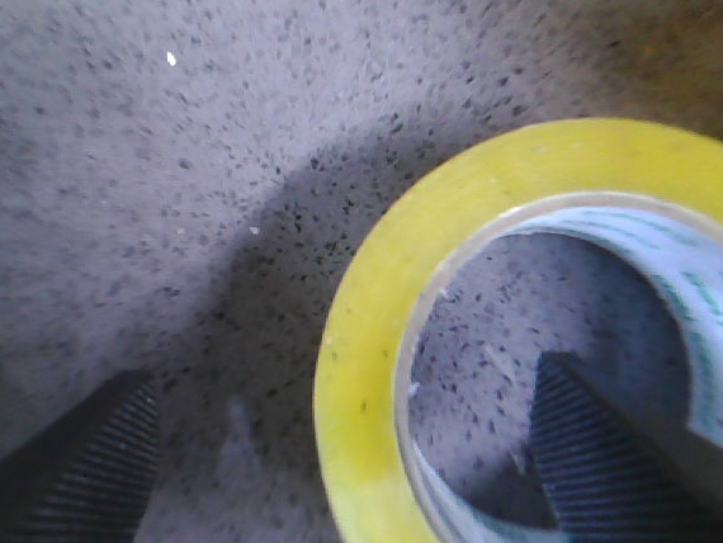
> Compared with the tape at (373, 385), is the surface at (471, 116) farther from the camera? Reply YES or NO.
YES
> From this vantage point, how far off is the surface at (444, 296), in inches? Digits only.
6.9
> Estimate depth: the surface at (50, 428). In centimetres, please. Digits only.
8.6
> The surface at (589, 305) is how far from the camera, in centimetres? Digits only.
17.3
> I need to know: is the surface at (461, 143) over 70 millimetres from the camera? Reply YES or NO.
YES
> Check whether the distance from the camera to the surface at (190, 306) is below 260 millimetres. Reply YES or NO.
YES
